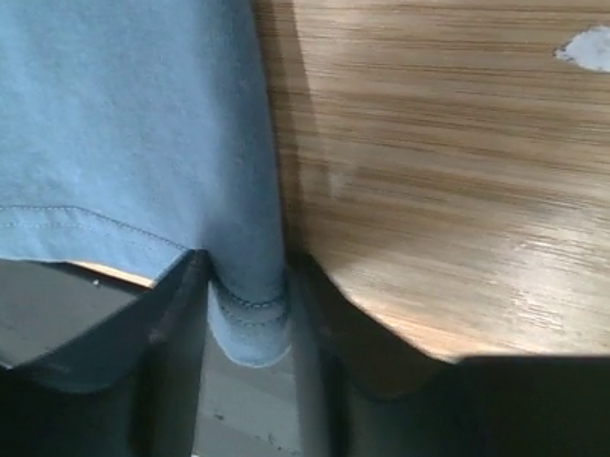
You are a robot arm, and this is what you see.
Question: Is the camera more than 18 cm away from point <155, 52>?
Answer: no

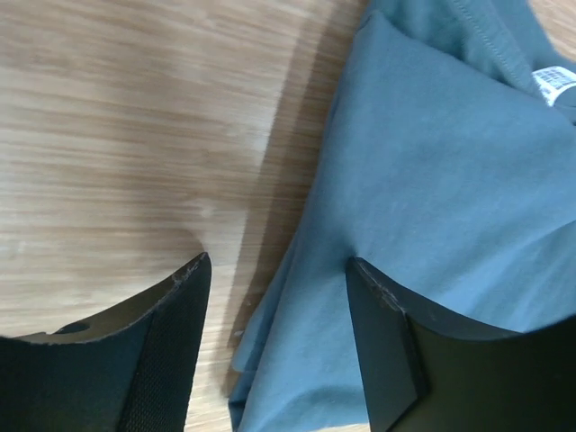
Question: Is the camera more than 7 cm away from point <193, 80>?
Answer: yes

